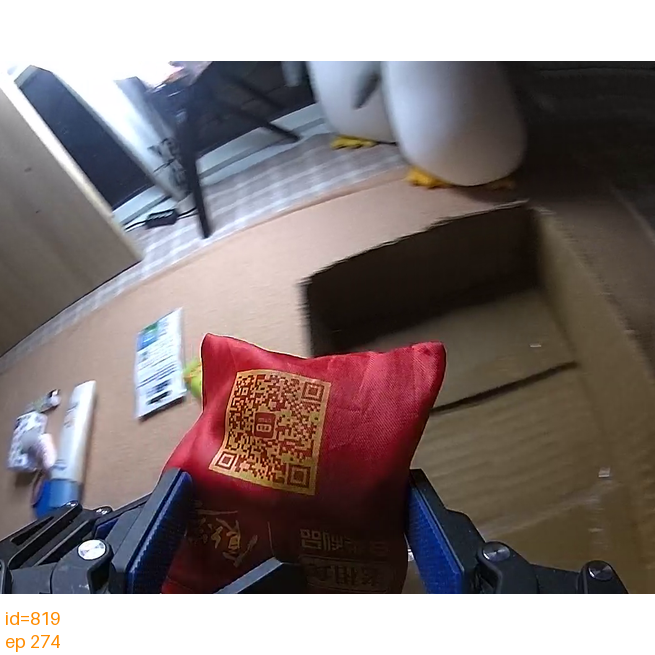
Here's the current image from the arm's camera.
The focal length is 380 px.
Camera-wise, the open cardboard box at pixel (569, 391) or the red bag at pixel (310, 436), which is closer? The red bag.
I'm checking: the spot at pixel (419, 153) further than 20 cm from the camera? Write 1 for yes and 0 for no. 1
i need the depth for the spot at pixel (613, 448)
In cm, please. 17.4 cm.
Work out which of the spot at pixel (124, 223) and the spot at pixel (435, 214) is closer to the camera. The spot at pixel (435, 214).
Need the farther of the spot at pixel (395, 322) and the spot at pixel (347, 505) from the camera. The spot at pixel (395, 322).
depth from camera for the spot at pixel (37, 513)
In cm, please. 29.2 cm.
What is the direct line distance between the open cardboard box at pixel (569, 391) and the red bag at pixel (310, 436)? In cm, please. 18.8 cm.
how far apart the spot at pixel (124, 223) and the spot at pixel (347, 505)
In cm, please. 61.3 cm.
